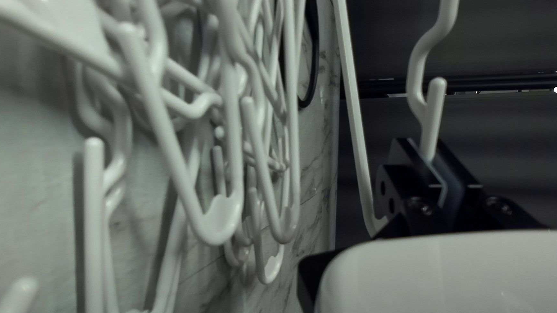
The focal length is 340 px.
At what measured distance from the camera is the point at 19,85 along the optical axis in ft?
0.31

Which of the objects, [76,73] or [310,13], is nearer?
[76,73]

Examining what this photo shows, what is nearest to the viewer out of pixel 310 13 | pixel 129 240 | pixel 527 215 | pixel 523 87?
pixel 527 215

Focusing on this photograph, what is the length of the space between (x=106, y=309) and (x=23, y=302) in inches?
1.28

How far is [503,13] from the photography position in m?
0.72

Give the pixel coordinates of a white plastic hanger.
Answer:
(437,107)

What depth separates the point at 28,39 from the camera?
9.7 centimetres

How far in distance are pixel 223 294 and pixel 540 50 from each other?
2.637 ft

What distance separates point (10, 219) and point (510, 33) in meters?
0.87

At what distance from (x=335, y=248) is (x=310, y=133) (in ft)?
1.42

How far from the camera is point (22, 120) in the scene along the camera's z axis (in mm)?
96

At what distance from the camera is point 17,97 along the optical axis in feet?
0.31

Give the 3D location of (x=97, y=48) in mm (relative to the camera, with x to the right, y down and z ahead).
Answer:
(-48, -29, 90)

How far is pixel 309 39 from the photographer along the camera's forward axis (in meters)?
0.45

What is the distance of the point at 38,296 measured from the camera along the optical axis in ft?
0.33

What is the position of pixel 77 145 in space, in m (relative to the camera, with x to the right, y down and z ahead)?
(-0.067, -0.004, 0.114)

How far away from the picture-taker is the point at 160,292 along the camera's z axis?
0.500 feet

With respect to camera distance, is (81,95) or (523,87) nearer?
(81,95)
